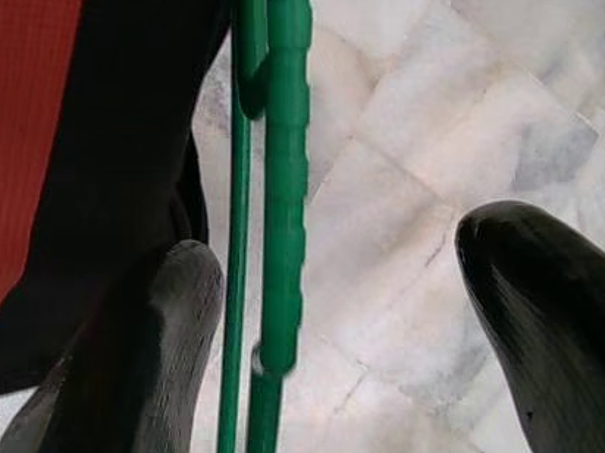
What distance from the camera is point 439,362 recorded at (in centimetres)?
88.2

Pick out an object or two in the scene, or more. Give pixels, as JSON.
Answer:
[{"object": "green hanger", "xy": [282, 192]}]

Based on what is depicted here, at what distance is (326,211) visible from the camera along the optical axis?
857 mm

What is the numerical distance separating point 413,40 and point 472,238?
2.950 ft

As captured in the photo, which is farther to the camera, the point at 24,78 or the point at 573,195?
the point at 573,195

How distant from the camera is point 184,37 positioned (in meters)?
0.090

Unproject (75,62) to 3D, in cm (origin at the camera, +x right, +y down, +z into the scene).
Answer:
(-3.2, -2.3, 8.3)

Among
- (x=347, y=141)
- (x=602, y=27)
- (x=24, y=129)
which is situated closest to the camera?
(x=24, y=129)

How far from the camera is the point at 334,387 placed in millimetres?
827

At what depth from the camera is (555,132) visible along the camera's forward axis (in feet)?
3.287

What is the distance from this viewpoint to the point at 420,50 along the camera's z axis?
3.091 ft

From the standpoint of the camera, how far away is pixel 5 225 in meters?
0.103

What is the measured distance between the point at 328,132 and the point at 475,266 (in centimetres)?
78.7

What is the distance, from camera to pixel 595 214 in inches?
39.60

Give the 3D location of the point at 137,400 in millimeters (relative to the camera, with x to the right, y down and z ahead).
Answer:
(-17, 18, 61)

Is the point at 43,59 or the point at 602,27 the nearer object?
the point at 43,59

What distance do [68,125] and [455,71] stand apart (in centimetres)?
93.6

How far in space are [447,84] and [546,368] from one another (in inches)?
36.33
